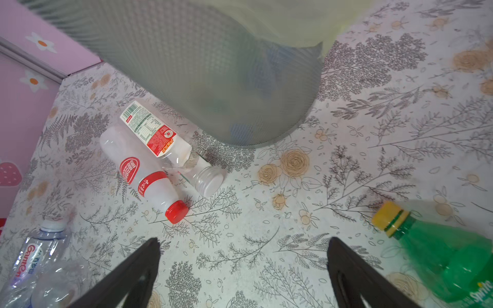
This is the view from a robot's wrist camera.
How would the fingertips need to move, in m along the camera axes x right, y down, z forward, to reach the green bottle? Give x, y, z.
(0.167, 0.028, 0.060)
